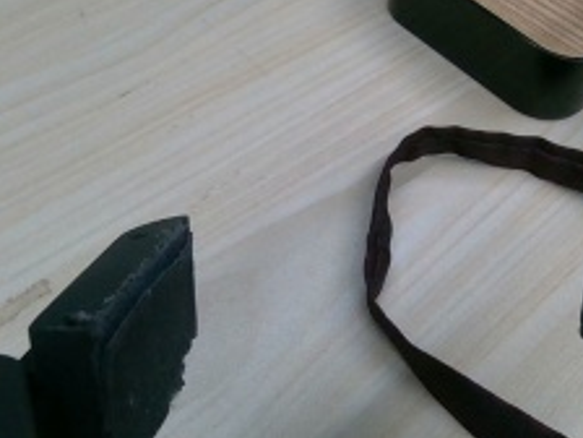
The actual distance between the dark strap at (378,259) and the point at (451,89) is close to 0.080 metres.
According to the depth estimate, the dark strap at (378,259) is 0.175 metres from the camera.
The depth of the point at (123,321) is 0.070 metres.
